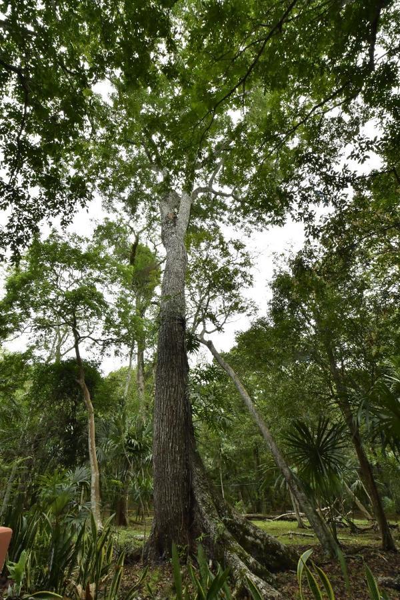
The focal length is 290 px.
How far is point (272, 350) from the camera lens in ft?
26.9

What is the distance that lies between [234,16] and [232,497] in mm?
21829

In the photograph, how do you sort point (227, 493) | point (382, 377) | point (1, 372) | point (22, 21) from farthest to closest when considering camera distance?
point (227, 493) > point (1, 372) > point (382, 377) > point (22, 21)

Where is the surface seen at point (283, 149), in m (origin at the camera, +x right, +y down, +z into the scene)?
(1.41, -2.54, 4.91)

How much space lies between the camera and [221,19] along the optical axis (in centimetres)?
316

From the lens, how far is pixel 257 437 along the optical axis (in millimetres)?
15258

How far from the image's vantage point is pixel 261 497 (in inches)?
698

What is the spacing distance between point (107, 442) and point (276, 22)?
10000 millimetres

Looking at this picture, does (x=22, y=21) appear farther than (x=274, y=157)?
No

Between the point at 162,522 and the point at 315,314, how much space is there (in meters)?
5.47

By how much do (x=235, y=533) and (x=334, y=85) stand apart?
6612 millimetres

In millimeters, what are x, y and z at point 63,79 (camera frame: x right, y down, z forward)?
(-1847, -2995, 3949)

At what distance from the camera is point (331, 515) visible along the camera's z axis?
520 cm

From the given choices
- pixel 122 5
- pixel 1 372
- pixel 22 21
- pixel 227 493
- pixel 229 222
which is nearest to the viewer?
pixel 22 21

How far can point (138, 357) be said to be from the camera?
46.0ft

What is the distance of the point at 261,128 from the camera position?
4.62 metres

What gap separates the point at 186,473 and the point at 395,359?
415 centimetres

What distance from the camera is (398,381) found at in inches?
202

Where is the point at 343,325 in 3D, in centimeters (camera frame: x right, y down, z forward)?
(327, 57, 664)

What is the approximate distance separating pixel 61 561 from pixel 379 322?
6730mm

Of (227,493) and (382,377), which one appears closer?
(382,377)

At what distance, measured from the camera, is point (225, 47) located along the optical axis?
134 inches

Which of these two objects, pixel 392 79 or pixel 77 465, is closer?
pixel 392 79
